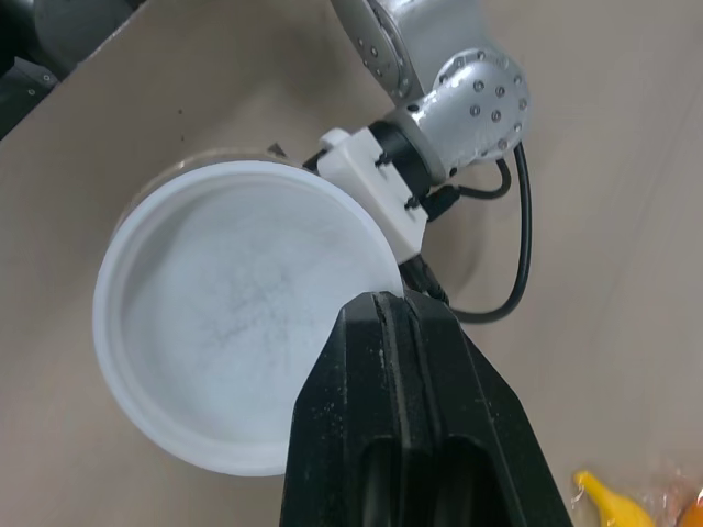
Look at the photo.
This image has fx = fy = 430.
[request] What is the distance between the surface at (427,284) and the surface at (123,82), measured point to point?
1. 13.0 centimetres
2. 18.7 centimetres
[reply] 2. 18.7 centimetres
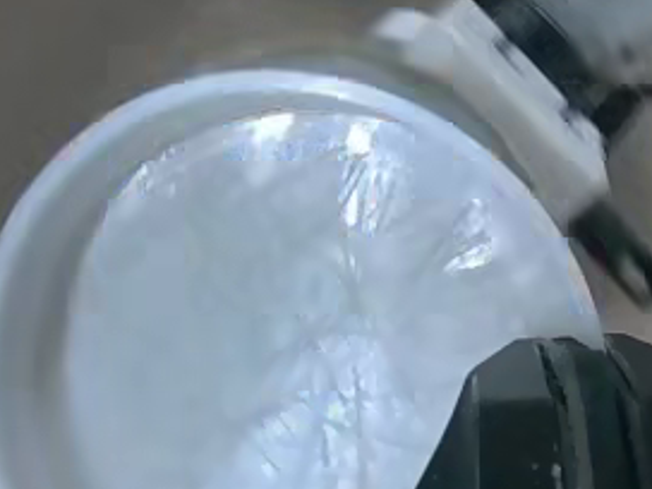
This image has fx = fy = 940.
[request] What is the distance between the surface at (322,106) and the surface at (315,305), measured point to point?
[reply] 2.4 centimetres
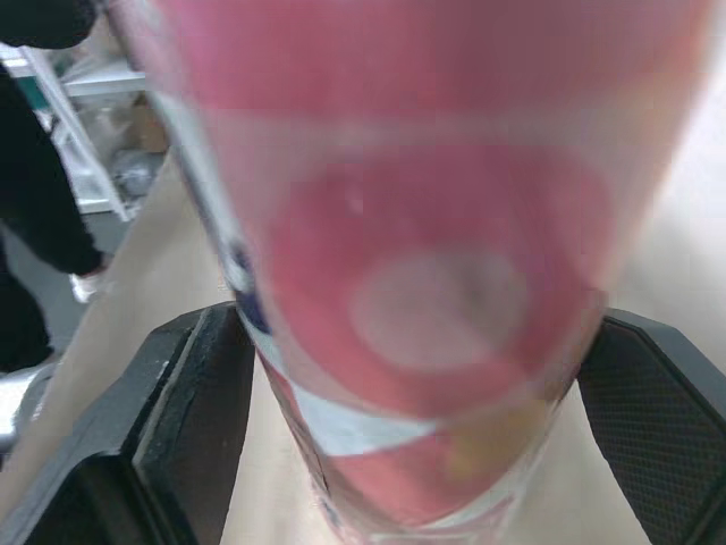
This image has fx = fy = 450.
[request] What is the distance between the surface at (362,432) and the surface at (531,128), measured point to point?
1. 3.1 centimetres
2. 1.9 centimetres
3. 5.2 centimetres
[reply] 3. 5.2 centimetres
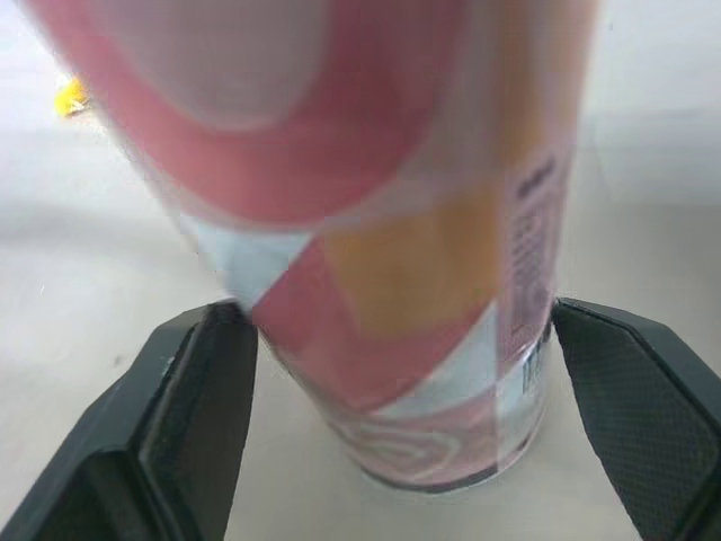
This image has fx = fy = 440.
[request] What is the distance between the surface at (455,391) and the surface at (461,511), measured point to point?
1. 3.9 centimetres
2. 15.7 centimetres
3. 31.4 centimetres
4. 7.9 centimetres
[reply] 1. 3.9 centimetres
